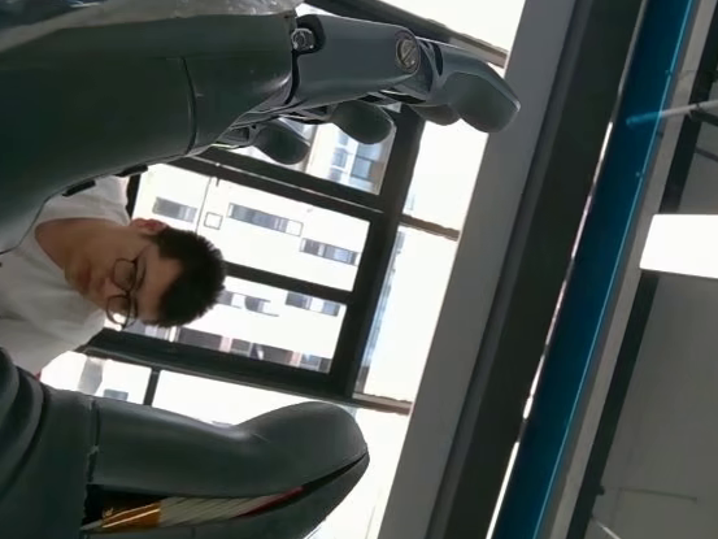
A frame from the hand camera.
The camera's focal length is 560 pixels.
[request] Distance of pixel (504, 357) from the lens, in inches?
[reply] 87.6 inches
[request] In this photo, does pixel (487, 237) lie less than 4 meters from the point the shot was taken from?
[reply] Yes
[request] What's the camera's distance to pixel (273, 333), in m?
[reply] 2.334 meters
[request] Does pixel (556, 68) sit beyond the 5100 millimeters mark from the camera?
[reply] No
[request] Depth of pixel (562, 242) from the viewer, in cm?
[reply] 224.0 centimeters
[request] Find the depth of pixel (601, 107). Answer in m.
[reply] 2.254 meters
